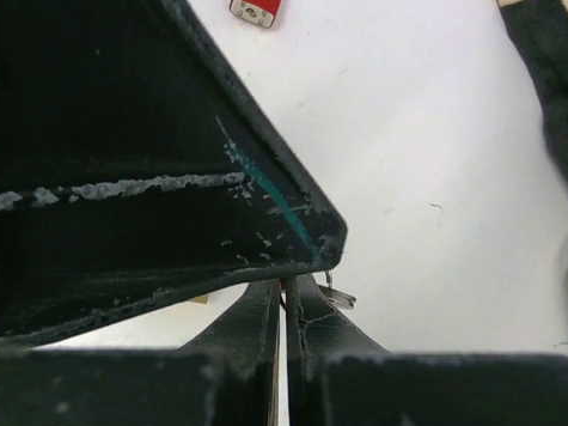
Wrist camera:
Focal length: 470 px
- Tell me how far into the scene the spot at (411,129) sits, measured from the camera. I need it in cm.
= 34.9
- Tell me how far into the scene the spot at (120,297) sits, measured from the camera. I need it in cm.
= 8.2
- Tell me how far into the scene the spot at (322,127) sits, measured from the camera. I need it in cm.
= 33.8
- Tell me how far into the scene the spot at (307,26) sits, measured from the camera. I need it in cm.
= 35.2
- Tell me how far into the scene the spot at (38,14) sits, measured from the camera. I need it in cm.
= 6.3
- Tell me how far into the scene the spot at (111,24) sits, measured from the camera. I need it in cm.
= 6.8
